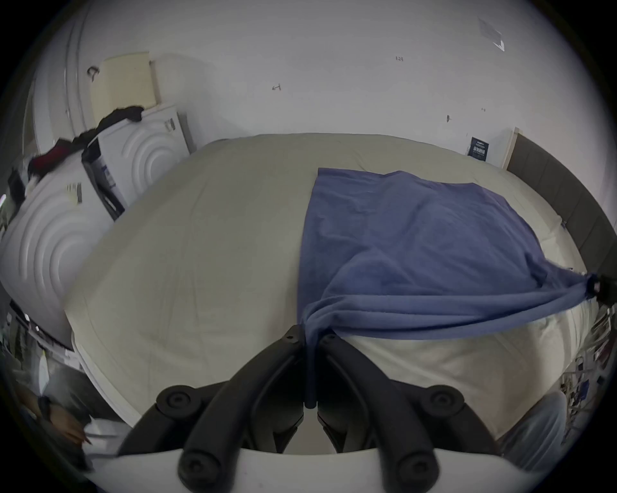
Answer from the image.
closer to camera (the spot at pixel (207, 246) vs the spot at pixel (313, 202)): the spot at pixel (207, 246)
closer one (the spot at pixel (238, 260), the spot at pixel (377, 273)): the spot at pixel (377, 273)
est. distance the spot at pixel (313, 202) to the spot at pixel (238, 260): 17.3 centimeters
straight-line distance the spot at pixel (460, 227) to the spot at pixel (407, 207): 11.1 centimeters
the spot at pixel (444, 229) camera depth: 25.8 centimeters
